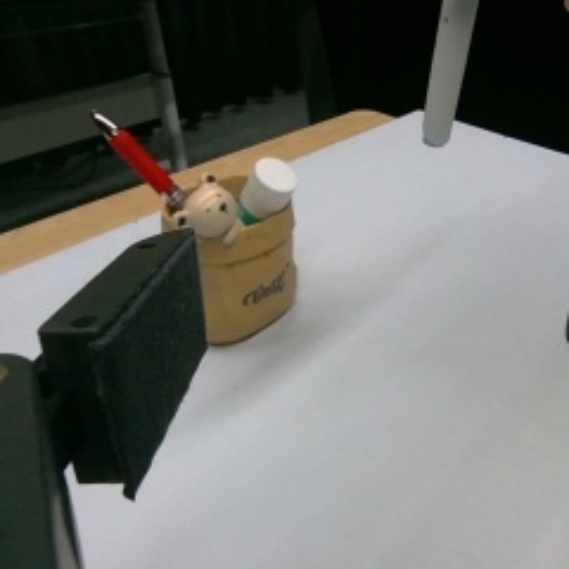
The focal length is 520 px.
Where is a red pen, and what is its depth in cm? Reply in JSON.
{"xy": [133, 155], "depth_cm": 28.1}
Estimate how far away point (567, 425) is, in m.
0.271
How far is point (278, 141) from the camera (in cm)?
62.0
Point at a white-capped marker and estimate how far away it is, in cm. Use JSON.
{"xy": [269, 188], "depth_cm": 27.9}
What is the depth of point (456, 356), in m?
0.313
